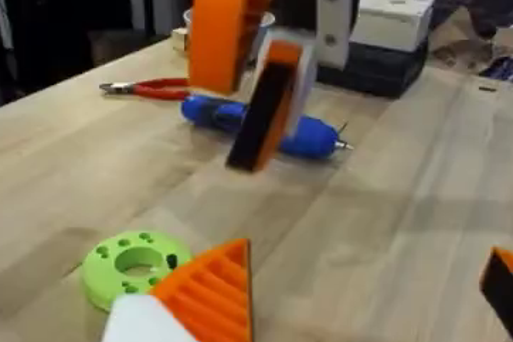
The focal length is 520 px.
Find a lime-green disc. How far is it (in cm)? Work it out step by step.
Pixel: (131, 261)
Edge pixels: (84, 285), (179, 241)
Size in pixels = sqrt((179 - 84)**2 + (285 - 241)**2) = 105 px
Physical size ~ 8.5 cm
Distance = focal length * physical size / size in pixels = 520 * 8.5 / 105 = 42.1 cm
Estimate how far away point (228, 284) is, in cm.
16.7
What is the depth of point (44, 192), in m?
0.527
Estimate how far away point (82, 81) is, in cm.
78.5
